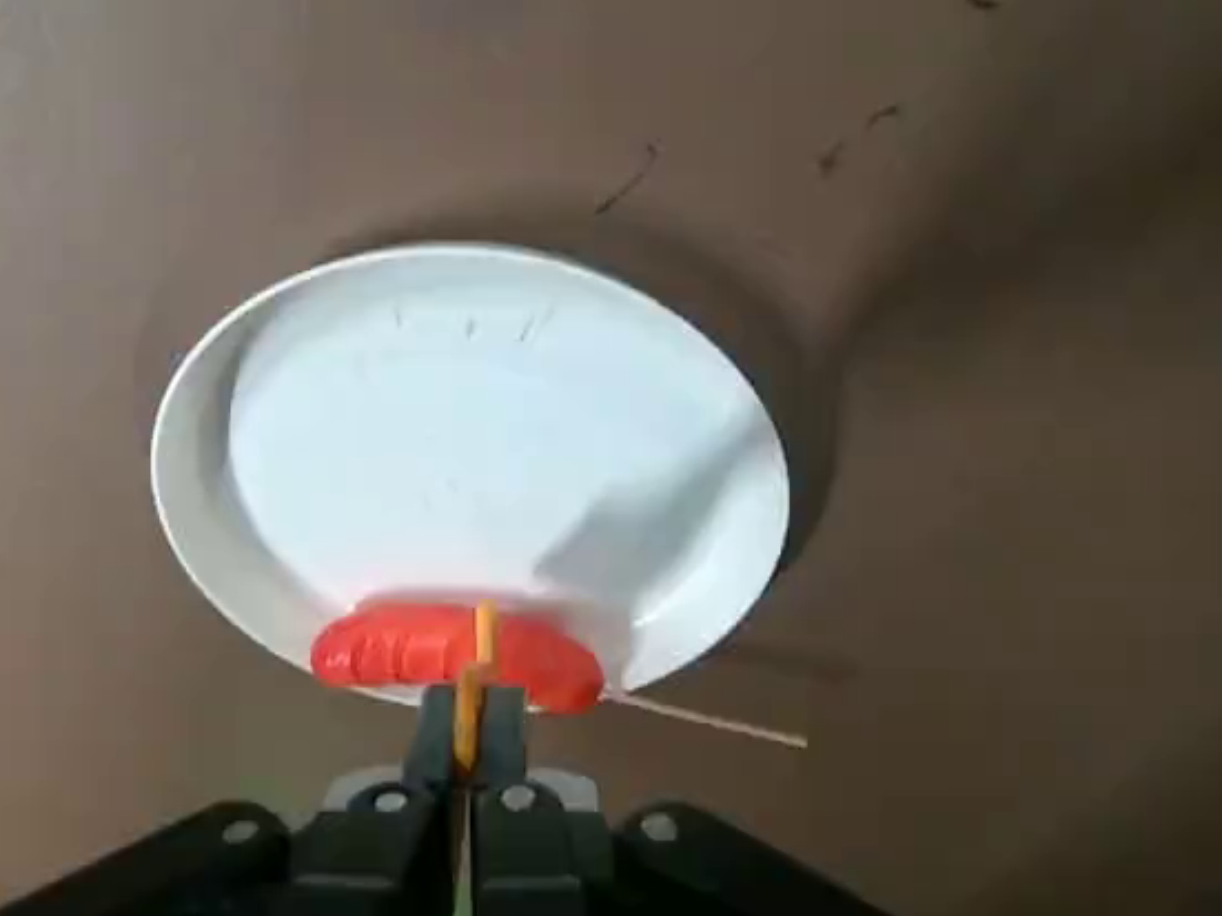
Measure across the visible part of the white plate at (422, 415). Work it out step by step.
True span: about 18.0 cm
Edge pixels: (154, 441), (785, 481)
Apparent span = sqrt((785 - 154)^2 + (481 - 441)^2) = 632 px
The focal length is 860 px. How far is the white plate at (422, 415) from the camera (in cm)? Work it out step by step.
Distance from the camera = focal length * true span / apparent span = 860 * 18.0 / 632 = 24.5 cm
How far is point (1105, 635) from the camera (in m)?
0.293
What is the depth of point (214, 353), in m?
0.229
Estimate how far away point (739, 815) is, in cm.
37.7
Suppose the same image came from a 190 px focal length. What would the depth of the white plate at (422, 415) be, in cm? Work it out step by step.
Distance from the camera = focal length * true span / apparent span = 190 * 18.0 / 632 = 5.4 cm
